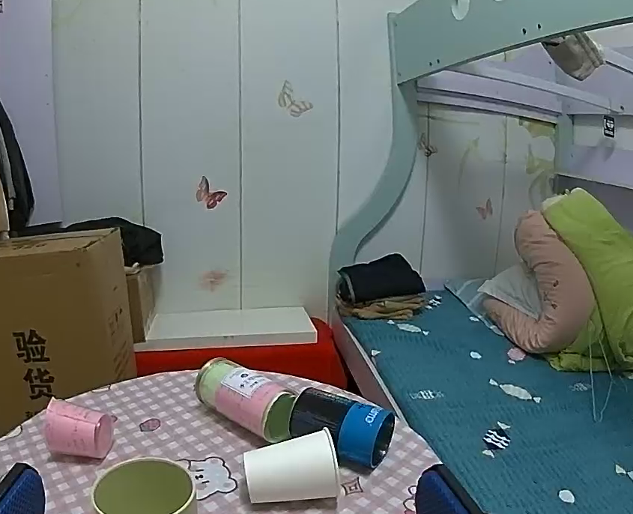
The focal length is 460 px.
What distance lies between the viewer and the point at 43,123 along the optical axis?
1.546 m

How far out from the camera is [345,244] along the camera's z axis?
195.0 cm

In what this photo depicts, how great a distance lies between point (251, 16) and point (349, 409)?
66.69 inches

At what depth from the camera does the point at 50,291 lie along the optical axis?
1.074m

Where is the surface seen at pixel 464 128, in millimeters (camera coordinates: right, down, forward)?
(675, -586, 1957)

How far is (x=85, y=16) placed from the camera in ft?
5.080

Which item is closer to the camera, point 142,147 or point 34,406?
point 34,406

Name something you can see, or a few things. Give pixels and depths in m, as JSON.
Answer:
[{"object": "white paper cup", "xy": [293, 468], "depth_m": 0.402}, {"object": "pink cup", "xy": [79, 427], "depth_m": 0.440}]

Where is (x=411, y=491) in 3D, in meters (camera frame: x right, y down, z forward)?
(0.110, 0.240, 0.440)

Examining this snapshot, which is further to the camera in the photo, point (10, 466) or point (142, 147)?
point (142, 147)

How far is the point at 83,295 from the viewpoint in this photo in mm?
1098

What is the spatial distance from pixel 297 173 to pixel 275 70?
1.438 feet

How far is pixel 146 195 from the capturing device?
1766mm

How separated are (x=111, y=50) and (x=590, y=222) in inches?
75.00

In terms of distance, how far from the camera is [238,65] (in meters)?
1.735

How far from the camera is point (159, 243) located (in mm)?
1710

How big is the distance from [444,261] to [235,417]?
5.573ft

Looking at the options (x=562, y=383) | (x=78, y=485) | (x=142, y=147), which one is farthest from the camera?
(x=142, y=147)
